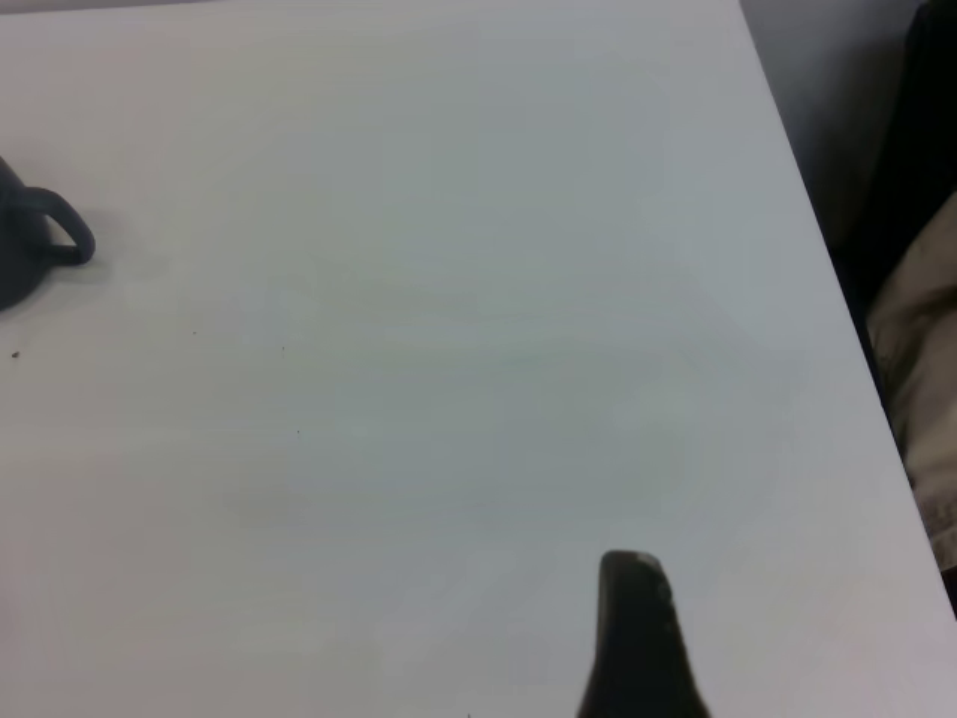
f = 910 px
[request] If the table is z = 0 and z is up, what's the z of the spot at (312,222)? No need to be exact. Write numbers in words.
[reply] zero centimetres
